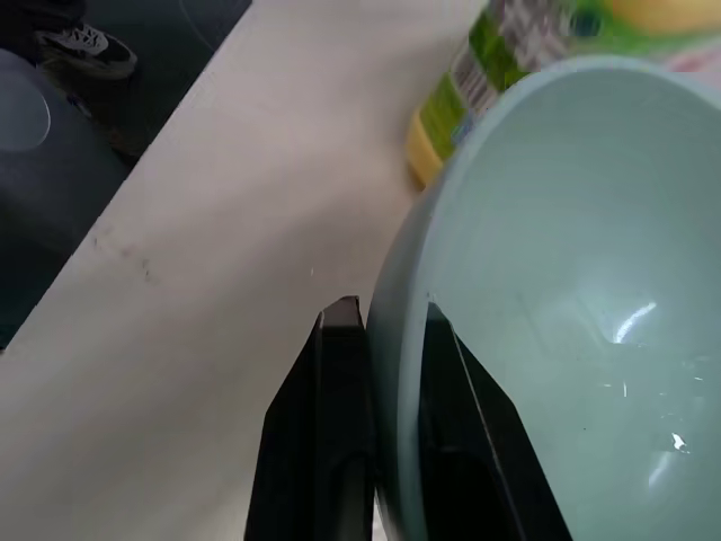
Is the spot at (364, 391) less than 0.14 metres out from the lens? (Y/N)
Y.
what depth is the spot at (650, 331) at
Report lengths in meters.
Around 0.144 metres.
between the spot at (133, 224) and the spot at (633, 440) which is further from camera
The spot at (133, 224).
